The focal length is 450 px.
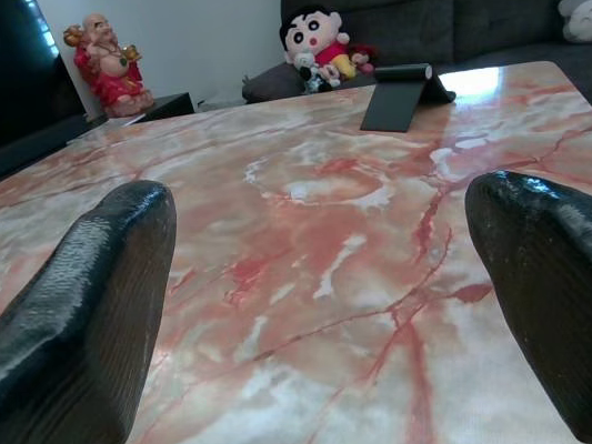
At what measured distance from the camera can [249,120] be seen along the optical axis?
74.0 centimetres

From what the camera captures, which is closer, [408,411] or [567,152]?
[408,411]

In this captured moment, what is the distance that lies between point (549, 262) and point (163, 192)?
7.1cm

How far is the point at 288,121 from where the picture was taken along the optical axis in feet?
2.232

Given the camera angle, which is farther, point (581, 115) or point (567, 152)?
point (581, 115)

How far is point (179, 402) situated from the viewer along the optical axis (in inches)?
9.29

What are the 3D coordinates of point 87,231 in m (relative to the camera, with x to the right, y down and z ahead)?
(-0.032, 0.001, 0.067)

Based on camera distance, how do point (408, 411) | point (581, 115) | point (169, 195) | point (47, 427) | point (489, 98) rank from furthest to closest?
point (489, 98) > point (581, 115) > point (408, 411) > point (169, 195) > point (47, 427)

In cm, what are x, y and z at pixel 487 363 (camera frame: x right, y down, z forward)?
(9.2, 6.8, 22.0)

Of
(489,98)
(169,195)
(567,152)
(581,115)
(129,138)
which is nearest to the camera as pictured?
(169,195)

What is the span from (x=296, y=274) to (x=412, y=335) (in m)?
0.100

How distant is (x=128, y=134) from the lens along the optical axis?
2.821 feet

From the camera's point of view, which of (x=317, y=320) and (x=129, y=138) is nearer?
(x=317, y=320)

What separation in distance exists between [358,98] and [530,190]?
2.140 feet

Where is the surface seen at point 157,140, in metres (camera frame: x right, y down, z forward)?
(-0.241, -0.141, 0.766)

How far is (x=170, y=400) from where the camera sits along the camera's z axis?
23.9 cm

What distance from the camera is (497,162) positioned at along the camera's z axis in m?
0.409

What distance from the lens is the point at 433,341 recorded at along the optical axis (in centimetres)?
23.9

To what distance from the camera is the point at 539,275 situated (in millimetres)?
78

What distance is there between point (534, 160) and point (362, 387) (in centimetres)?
28.2

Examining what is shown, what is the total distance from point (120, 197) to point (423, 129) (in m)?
0.486

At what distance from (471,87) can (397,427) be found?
54.9cm

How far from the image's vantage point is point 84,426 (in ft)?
0.206
